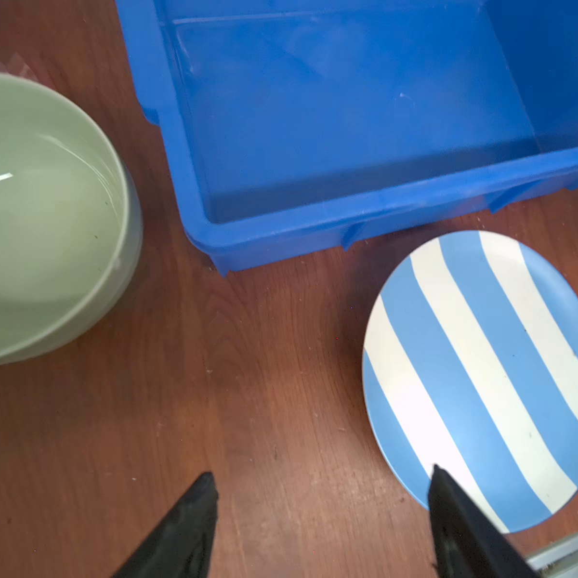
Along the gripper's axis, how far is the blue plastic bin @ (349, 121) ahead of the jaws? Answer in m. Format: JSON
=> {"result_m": 0.265}
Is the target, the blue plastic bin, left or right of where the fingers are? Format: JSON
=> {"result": "right"}
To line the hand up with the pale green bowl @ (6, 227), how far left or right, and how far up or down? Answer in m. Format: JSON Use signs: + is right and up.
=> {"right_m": -0.226, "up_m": 0.026}
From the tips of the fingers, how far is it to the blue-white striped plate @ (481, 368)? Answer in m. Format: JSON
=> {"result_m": 0.222}
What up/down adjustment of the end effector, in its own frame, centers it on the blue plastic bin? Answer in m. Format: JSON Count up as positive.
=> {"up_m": 0.089}
